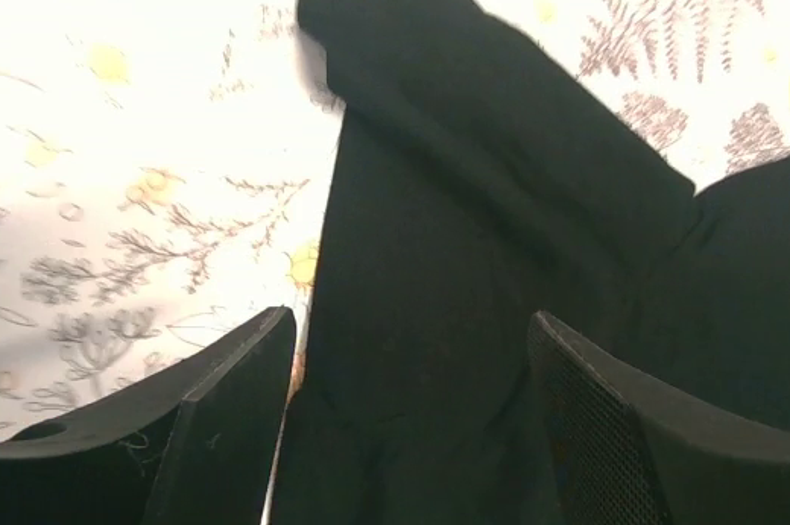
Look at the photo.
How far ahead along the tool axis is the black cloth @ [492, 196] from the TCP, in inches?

roughly 4.4 in

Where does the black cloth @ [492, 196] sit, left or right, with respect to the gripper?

right

